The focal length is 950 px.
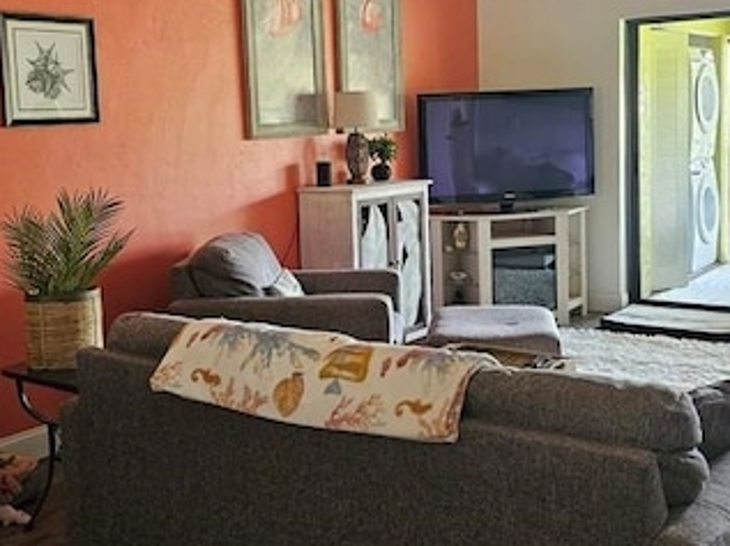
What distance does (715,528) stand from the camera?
174 centimetres

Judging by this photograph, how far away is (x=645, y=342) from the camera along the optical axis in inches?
212

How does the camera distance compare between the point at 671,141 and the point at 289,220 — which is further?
the point at 671,141

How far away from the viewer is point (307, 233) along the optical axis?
516 centimetres

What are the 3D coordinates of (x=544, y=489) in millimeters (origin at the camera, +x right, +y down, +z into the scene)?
(335, 399, 1804)

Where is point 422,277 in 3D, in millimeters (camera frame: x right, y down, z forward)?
(340, 21, 5590)

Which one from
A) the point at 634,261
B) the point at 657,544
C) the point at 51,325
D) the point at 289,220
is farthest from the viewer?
the point at 634,261

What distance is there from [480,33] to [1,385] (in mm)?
4025

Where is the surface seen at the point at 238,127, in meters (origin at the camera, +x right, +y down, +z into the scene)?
(-0.63, -0.73, 4.73)

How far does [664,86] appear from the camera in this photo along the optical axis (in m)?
6.28

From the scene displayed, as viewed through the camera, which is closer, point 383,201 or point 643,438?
point 643,438

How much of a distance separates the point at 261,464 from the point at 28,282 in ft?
5.19

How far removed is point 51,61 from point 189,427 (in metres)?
2.16

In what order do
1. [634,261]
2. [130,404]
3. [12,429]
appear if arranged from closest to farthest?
1. [130,404]
2. [12,429]
3. [634,261]

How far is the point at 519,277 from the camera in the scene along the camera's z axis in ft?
19.5

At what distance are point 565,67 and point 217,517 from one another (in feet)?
15.3

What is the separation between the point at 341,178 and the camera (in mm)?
5468

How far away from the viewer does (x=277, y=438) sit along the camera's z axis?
215cm

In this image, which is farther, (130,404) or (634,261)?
(634,261)

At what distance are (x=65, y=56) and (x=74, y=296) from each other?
3.89 ft

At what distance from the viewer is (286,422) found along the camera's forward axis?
2111 mm

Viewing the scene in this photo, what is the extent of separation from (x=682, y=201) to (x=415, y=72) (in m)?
2.16

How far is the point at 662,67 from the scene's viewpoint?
624cm
